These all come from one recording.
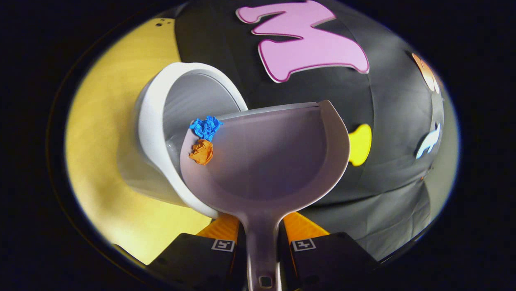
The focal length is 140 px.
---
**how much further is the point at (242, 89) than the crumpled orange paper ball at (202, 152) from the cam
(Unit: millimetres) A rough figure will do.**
Along the optical axis, the point at (242, 89) lies beyond the crumpled orange paper ball at (202, 152) by 193 mm.

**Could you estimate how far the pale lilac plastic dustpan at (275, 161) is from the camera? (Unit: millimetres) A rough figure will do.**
The camera sees the pale lilac plastic dustpan at (275, 161) at a depth of 157 mm.

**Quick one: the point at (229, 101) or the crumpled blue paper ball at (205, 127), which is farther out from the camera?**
In terms of distance to the camera, between the crumpled blue paper ball at (205, 127) and the point at (229, 101) the larger belongs to the point at (229, 101).

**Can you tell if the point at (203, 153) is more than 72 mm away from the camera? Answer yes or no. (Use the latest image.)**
yes

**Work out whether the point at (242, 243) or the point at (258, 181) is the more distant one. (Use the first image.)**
Of the pair the point at (242, 243) and the point at (258, 181), the one farther out is the point at (258, 181).

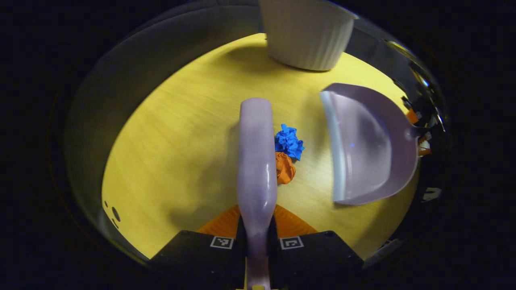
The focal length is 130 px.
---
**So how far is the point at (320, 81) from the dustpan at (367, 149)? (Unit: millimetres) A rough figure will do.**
In the real scene, the point at (320, 81) and the dustpan at (367, 149) are separated by 177 mm, point to point.

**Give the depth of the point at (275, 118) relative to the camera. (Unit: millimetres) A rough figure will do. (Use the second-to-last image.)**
In camera coordinates, the point at (275, 118) has a depth of 175 mm.

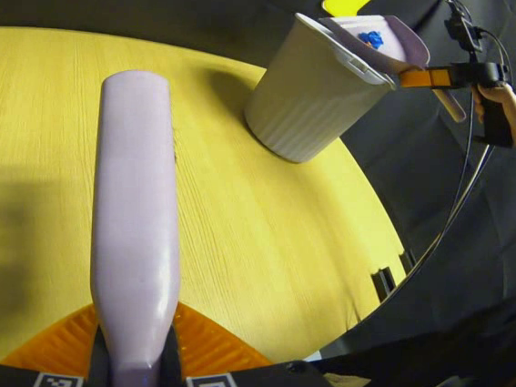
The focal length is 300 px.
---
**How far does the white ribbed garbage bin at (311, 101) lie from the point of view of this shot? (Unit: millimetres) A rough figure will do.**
The camera is separated from the white ribbed garbage bin at (311, 101) by 445 mm.

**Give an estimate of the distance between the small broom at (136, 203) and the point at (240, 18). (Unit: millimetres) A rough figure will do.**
The small broom at (136, 203) and the point at (240, 18) sit about 634 mm from each other.

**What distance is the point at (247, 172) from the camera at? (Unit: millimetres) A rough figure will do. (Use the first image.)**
The range from the camera to the point at (247, 172) is 159 mm.

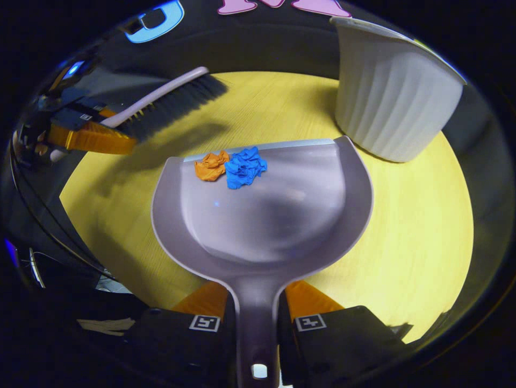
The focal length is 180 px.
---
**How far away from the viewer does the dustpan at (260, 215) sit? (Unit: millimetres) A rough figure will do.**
The dustpan at (260, 215) lies at roughly 166 mm from the camera.

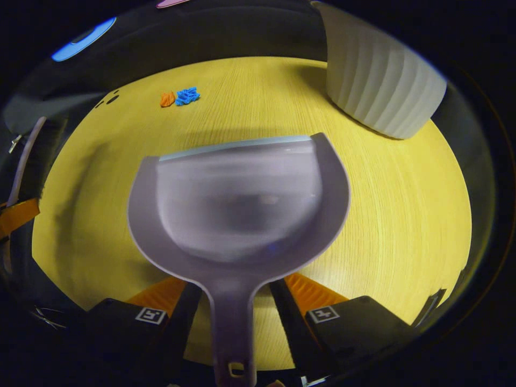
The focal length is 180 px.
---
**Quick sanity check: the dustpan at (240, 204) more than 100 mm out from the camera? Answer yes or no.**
yes

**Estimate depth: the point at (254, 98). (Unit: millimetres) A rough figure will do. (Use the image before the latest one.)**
From the lens, the point at (254, 98) is about 308 mm away.

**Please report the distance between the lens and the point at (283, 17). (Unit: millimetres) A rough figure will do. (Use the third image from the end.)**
Along the camera's viewing axis, the point at (283, 17) is 592 mm out.

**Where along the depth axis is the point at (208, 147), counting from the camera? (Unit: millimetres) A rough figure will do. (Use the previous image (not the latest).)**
The range from the camera to the point at (208, 147) is 245 mm.

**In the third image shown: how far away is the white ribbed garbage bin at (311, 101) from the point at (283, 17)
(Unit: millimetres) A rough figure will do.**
Going straight from the point at (283, 17) to the white ribbed garbage bin at (311, 101) covers 336 mm.

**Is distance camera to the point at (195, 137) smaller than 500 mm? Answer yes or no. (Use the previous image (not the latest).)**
yes

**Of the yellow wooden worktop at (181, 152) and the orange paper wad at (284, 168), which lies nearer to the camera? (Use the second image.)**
Of the yellow wooden worktop at (181, 152) and the orange paper wad at (284, 168), the one in front from the camera's view is the orange paper wad.

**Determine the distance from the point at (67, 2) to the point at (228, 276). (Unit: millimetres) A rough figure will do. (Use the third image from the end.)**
Going straight from the point at (67, 2) to the point at (228, 276) covers 596 mm.

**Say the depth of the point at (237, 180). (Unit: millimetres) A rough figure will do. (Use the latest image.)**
The point at (237, 180) lies at roughly 169 mm from the camera.

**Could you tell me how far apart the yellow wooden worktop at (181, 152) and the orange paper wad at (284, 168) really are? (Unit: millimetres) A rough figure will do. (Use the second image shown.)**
The real-world distance between the yellow wooden worktop at (181, 152) and the orange paper wad at (284, 168) is approximately 155 mm.

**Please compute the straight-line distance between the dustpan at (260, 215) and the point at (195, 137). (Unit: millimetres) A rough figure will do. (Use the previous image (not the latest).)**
The Euclidean distance from the dustpan at (260, 215) to the point at (195, 137) measures 197 mm.

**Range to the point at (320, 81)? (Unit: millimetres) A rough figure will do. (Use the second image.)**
The point at (320, 81) lies at roughly 213 mm from the camera.

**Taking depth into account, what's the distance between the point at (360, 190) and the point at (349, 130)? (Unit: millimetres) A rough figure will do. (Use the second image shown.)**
The actual distance between the point at (360, 190) and the point at (349, 130) is close to 112 mm.

